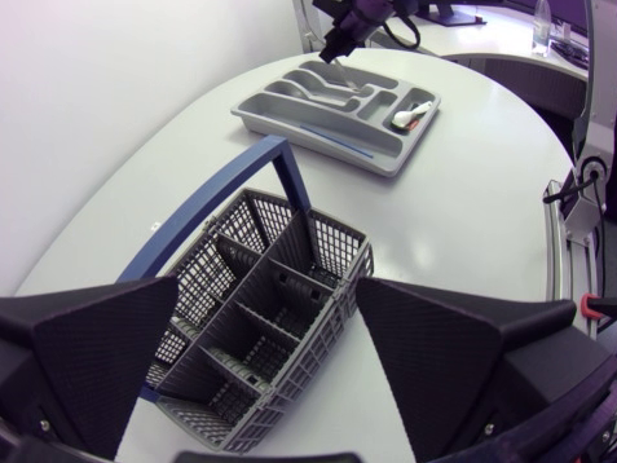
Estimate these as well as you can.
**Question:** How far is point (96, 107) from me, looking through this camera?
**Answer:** 49.9 cm

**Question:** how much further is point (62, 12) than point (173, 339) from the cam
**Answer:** 4.1 cm

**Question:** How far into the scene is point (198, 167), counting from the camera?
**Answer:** 54.1 cm

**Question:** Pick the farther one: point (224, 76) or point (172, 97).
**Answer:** point (224, 76)

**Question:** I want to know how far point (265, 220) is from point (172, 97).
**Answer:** 60.0 cm

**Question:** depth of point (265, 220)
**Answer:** 33.8 cm

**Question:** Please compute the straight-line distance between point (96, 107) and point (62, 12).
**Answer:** 25.8 cm

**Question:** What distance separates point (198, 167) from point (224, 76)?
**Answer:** 48.8 cm

